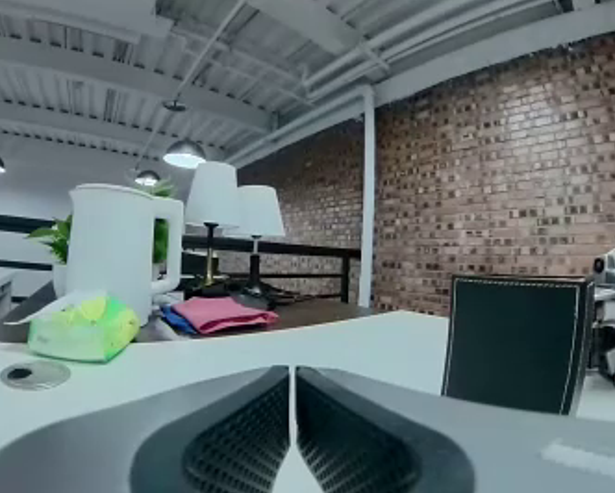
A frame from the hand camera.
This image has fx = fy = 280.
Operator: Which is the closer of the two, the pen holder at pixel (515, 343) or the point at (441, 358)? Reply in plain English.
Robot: Looking at the pen holder at pixel (515, 343) and the point at (441, 358), what sits nearer the lens is the pen holder at pixel (515, 343).
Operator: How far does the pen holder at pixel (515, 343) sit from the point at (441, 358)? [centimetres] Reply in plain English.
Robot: The straight-line distance between the point at (441, 358) and the pen holder at pixel (515, 343) is 21.5 cm.
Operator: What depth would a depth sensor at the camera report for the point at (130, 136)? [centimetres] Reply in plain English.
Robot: From the viewpoint of this photo, the point at (130, 136) is 410.6 cm away.
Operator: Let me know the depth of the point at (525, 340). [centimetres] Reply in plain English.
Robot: The point at (525, 340) has a depth from the camera of 15.8 cm.
